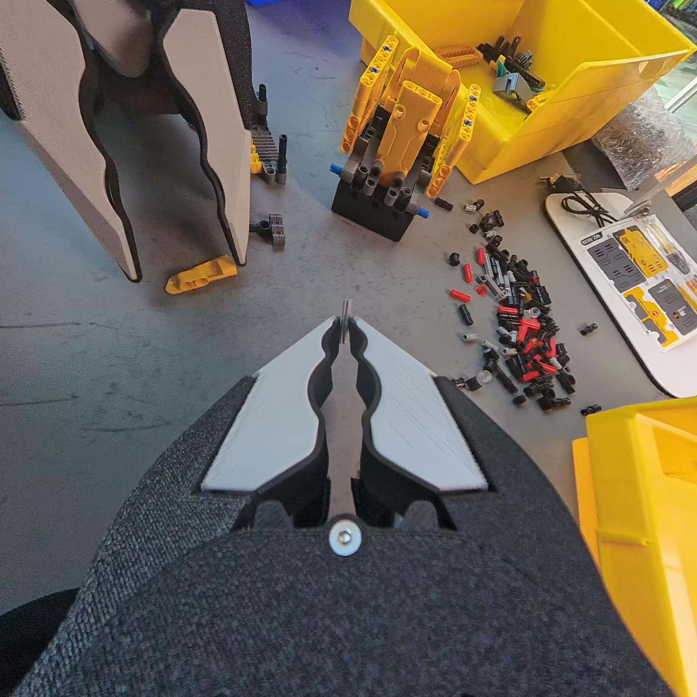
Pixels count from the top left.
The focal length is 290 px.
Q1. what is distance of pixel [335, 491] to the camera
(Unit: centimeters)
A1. 14.9 centimetres

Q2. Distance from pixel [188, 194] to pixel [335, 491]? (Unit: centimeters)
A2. 20.1 centimetres

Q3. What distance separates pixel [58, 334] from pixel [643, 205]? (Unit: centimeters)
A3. 49.3 centimetres

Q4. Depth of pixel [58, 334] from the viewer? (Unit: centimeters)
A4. 14.0 centimetres

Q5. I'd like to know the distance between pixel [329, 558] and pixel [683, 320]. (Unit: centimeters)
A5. 39.2 centimetres

